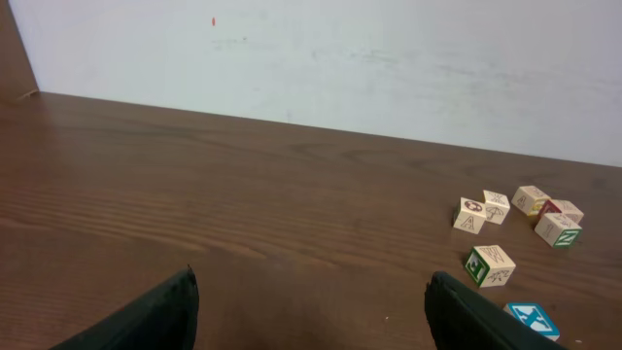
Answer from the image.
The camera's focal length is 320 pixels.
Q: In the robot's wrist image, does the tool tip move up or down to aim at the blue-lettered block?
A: down
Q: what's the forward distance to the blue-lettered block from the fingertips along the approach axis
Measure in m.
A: 0.114 meters
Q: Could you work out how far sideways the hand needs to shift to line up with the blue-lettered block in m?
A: 0.181 meters right
